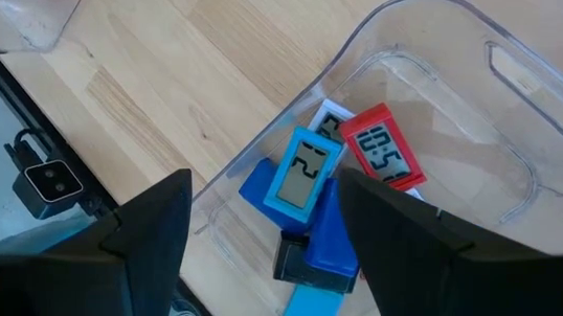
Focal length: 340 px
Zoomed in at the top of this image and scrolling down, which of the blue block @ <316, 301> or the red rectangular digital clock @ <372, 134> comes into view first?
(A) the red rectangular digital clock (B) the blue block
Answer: A
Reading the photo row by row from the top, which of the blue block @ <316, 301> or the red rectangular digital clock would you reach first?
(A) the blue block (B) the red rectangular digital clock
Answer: B
